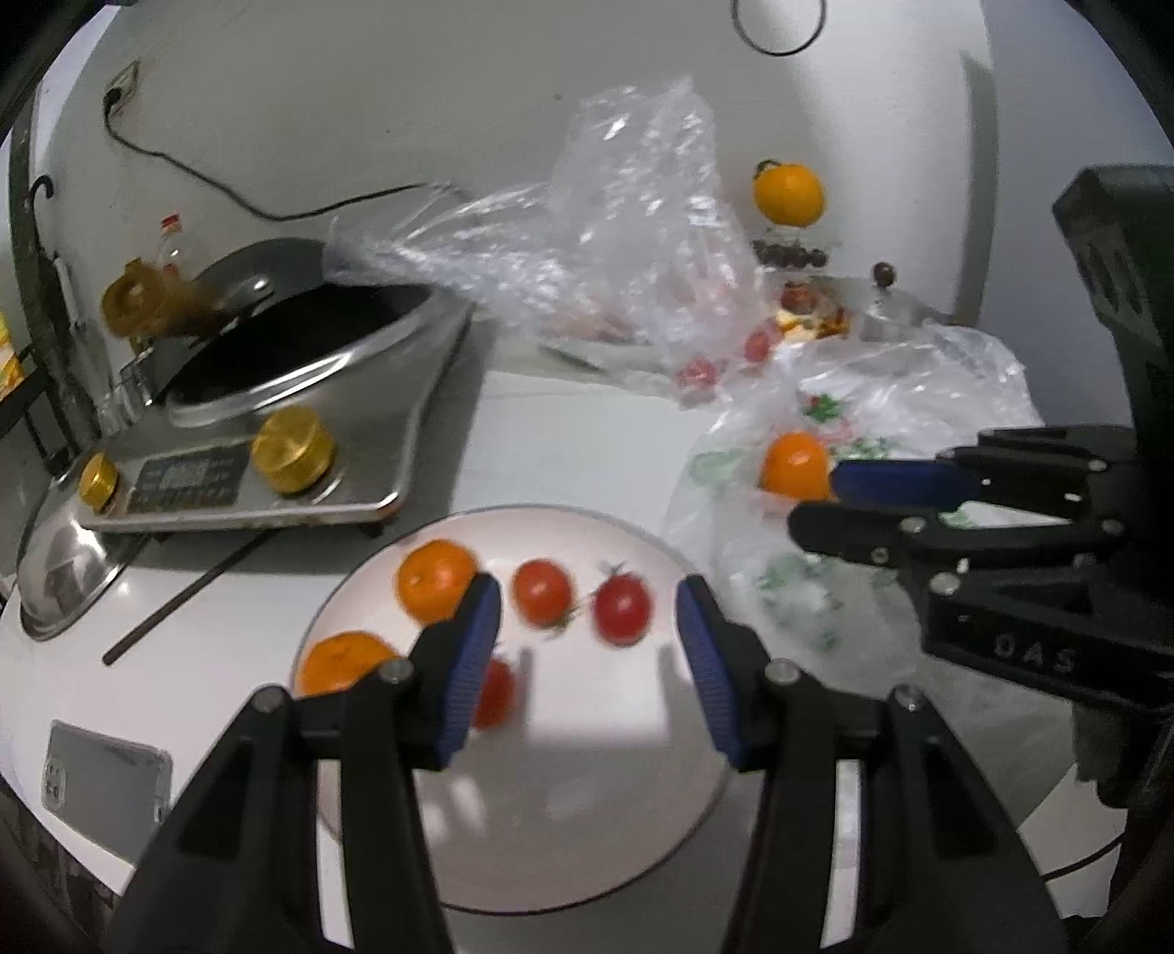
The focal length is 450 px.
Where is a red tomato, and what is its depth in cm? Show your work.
Pixel: (540, 584)
Edge pixels: (535, 559), (549, 626)
Span in pixels = √((549 − 535)² + (626 − 559)²) = 68 px
True span ≈ 2.9 cm
Depth = focal length × true span / span in pixels = 450 × 2.9 / 68 = 19.2 cm
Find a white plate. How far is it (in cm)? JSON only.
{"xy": [556, 806], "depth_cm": 12.6}
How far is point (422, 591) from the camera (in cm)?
17.2
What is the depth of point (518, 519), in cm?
21.4
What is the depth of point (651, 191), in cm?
28.6
